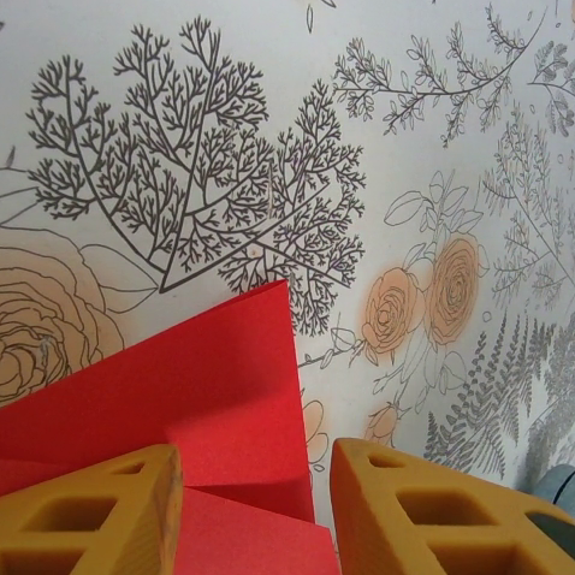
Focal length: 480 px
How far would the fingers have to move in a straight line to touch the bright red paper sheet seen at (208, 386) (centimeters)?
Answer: About 1.8 centimetres
